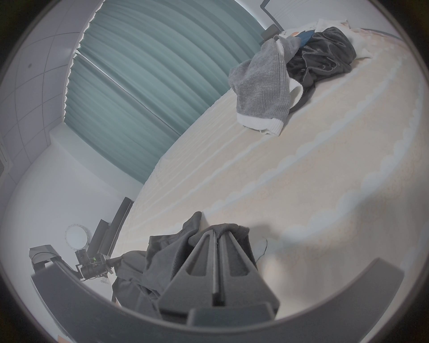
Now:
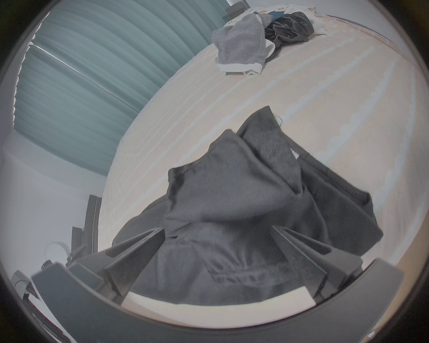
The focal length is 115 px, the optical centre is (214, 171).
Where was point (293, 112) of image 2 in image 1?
[290, 242]
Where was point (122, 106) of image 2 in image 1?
[166, 128]
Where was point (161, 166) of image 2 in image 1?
[166, 217]
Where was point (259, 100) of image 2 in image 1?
[258, 193]
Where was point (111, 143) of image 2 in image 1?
[152, 158]
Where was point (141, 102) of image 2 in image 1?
[183, 126]
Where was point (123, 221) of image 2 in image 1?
[134, 245]
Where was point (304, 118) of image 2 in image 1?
[299, 263]
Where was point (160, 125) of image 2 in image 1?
[180, 168]
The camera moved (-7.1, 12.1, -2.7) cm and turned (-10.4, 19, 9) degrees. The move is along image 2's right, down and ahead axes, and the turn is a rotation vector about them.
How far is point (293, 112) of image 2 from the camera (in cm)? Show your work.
In image 1: (290, 242)
Lens distortion: too large to triangulate
Depth ~ 13.6 cm
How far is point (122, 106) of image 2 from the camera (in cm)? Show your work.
In image 1: (166, 128)
Lens distortion: too large to triangulate
Depth ~ 110.5 cm
